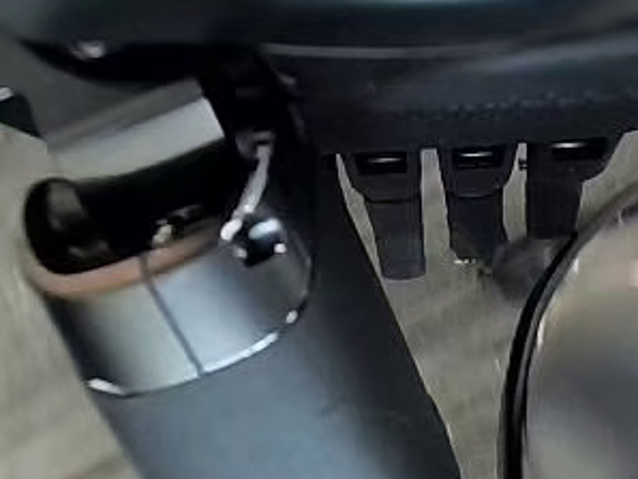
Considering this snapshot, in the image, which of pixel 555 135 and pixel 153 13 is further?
pixel 555 135

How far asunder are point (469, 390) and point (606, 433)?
52.8cm

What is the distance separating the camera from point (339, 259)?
0.076 meters

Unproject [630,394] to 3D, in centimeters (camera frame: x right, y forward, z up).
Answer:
(7.4, 14.4, -3.7)

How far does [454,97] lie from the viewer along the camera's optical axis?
69 millimetres

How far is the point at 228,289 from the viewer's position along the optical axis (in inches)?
2.60

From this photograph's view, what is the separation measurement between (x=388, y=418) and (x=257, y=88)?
42 mm

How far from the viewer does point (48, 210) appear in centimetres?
7.5

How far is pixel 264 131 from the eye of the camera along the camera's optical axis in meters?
0.069

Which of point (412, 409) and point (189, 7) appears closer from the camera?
point (189, 7)

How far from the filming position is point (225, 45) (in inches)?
2.59

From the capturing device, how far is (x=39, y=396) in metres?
0.925

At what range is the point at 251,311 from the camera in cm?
6.8

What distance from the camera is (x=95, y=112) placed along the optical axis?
67 millimetres

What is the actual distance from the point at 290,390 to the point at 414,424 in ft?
0.069

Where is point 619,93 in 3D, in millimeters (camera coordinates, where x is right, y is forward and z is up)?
(32, 68, 16)

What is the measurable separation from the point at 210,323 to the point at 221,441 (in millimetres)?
15

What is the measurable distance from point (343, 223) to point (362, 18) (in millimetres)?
29

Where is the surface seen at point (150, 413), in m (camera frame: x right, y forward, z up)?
(-0.018, 0.070, -0.019)
